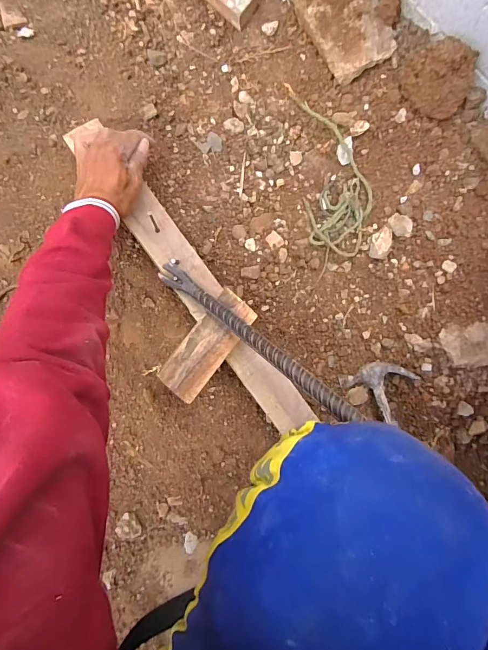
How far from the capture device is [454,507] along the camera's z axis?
0.667ft

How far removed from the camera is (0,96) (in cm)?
50.5

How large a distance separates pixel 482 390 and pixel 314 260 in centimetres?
33.8

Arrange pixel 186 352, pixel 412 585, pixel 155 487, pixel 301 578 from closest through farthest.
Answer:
pixel 412 585 → pixel 301 578 → pixel 186 352 → pixel 155 487

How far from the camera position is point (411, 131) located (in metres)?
0.569

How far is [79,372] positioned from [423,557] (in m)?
0.245

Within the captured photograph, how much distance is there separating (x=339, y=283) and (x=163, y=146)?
0.344 meters

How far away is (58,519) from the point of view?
198 millimetres

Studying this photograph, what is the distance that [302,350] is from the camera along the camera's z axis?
573 millimetres

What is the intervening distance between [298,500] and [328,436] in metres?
0.046

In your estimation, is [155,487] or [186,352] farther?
[155,487]

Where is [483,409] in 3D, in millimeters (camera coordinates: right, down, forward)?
(378, 132, 595)

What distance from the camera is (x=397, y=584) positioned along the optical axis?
7.51 inches

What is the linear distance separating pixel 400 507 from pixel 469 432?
49.5 centimetres

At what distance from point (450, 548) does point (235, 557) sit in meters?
0.138

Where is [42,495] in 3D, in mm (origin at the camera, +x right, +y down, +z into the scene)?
(-106, 89, 193)

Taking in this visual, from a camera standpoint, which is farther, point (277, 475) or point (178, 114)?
point (178, 114)

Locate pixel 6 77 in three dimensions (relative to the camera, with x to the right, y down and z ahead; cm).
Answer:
(-34.6, -36.1, 51.6)

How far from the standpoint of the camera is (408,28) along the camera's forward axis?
55.5 cm

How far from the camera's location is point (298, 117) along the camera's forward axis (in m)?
0.581

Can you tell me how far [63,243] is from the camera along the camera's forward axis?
1.180 ft

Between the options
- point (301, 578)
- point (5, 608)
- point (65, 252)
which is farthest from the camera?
point (65, 252)

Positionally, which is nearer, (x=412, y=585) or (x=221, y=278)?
(x=412, y=585)
